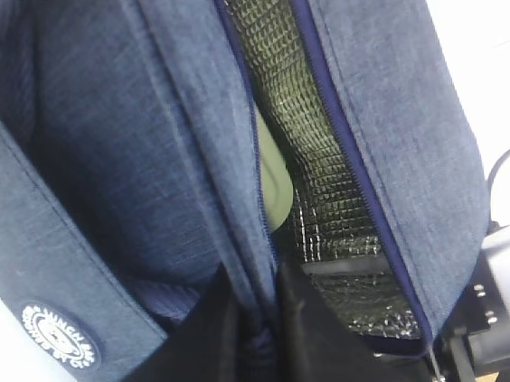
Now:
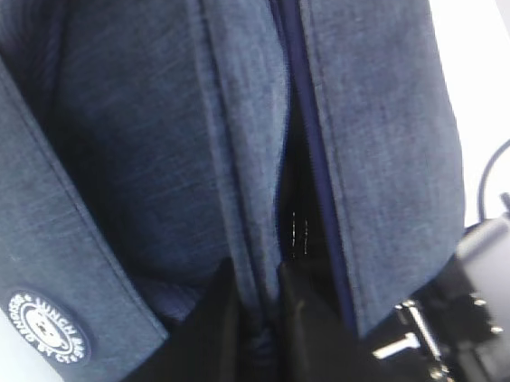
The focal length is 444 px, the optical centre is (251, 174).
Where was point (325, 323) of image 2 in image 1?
on the gripper
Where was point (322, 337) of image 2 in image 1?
on the gripper
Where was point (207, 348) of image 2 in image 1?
on the gripper
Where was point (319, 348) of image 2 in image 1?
on the gripper
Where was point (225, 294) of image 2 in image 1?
on the gripper
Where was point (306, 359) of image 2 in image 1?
on the gripper
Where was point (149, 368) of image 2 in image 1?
on the gripper
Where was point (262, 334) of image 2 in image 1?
on the gripper
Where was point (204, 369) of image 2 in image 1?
on the gripper
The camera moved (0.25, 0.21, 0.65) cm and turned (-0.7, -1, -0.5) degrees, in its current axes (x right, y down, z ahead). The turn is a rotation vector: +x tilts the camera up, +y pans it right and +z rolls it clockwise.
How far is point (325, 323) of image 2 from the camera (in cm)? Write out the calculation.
In image 1: it moves with the camera, so can't triangulate
Depth by eye ≈ 8.4 cm
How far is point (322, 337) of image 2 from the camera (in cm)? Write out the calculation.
In image 1: it moves with the camera, so can't triangulate
Depth by eye ≈ 8.0 cm
